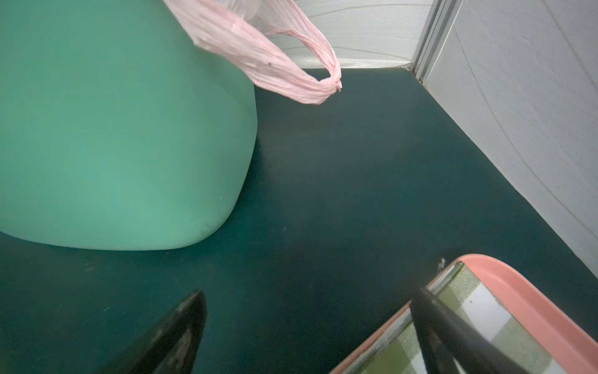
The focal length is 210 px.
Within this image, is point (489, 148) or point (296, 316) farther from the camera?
point (489, 148)

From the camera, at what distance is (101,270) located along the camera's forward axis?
16.1 centimetres

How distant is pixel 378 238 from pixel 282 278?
0.092 m

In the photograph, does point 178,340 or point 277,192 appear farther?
point 277,192

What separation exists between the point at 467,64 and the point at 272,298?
1.497 ft

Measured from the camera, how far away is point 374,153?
26.0 cm

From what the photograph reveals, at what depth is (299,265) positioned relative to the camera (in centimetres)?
17.3

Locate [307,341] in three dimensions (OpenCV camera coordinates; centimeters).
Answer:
(0.1, 10.1, 14.2)

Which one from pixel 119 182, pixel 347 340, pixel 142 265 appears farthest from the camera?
pixel 142 265

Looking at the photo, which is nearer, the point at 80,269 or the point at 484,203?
the point at 80,269

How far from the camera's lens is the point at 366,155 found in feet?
0.842

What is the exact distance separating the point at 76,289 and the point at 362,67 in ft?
1.567

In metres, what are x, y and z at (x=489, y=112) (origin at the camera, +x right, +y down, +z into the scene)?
(0.283, -0.100, 0.323)

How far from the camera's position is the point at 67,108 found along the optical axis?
0.080 metres

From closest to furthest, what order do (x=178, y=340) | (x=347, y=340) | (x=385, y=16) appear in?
(x=178, y=340) < (x=347, y=340) < (x=385, y=16)

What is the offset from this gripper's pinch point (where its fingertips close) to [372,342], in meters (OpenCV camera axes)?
(0.042, 0.047, 0.042)

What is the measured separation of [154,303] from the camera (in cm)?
15.0

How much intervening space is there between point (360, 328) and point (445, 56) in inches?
18.44

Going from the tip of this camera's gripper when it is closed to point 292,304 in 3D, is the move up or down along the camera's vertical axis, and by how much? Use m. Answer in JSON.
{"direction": "down", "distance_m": 0.034}

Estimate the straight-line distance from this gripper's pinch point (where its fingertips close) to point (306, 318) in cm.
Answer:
6.9

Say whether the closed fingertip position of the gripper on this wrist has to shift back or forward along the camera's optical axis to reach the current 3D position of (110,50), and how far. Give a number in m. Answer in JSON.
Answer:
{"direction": "back", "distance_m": 0.018}

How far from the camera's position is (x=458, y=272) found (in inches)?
6.48

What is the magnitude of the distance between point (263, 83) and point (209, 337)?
0.505 ft

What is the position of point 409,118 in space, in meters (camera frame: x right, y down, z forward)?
(0.153, -0.088, 0.312)

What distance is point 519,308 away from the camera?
5.97 inches

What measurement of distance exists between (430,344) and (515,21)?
421mm

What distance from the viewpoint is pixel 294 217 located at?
20.0 cm
